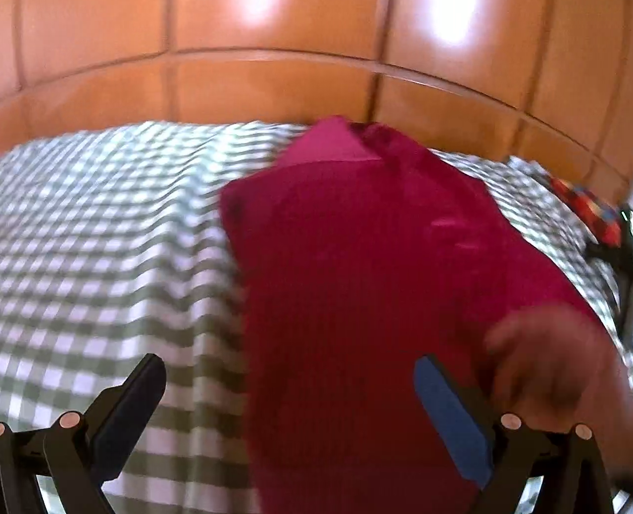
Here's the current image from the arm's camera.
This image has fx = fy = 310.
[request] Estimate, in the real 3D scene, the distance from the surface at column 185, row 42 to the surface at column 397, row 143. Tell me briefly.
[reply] About 0.449m apart.
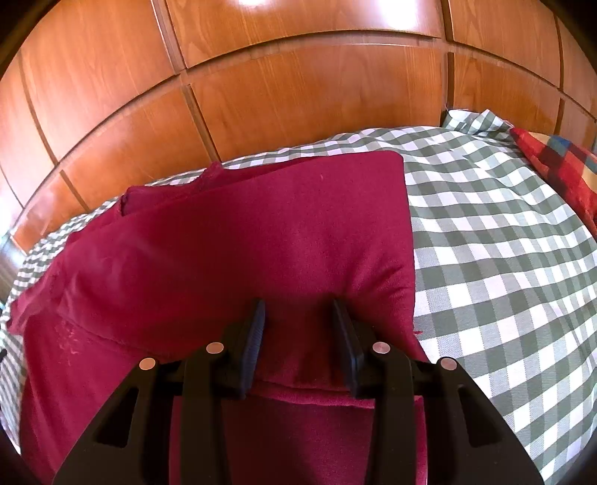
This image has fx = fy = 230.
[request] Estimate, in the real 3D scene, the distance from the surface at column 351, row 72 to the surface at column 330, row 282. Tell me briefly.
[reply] About 0.303m apart.
